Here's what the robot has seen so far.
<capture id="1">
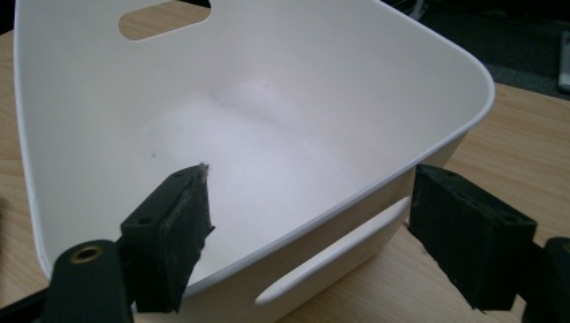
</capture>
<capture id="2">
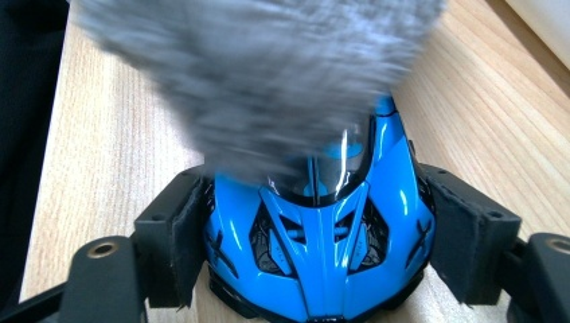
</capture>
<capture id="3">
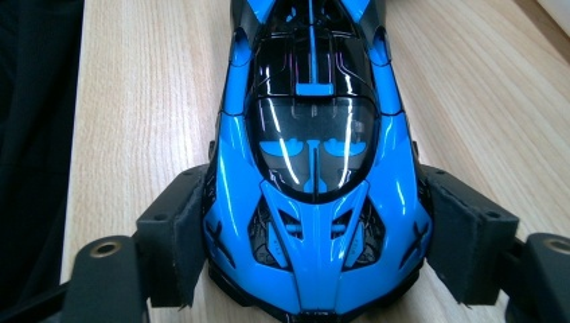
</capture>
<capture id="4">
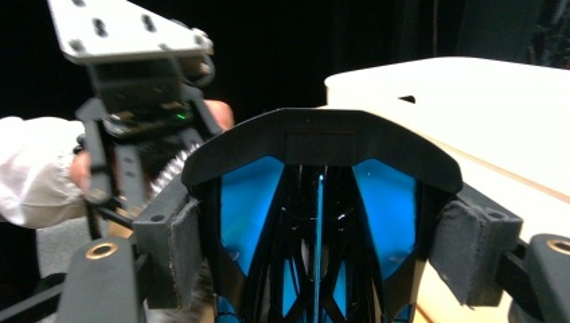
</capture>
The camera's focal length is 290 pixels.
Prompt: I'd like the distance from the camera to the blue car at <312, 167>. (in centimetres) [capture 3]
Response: 7.5 cm.

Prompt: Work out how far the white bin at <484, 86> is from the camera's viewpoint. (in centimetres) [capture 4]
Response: 30.1 cm.

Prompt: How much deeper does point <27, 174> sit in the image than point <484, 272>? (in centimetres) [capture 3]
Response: 10.6 cm.

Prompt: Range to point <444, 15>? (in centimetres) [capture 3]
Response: 15.5 cm.

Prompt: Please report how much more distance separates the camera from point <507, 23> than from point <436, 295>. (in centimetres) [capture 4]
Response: 102.3 cm.

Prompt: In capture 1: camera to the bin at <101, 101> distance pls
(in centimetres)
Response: 26.9 cm.

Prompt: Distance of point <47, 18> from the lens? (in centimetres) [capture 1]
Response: 21.7 cm.

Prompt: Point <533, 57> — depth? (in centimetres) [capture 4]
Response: 154.5 cm.

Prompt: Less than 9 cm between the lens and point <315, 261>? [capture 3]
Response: Yes.

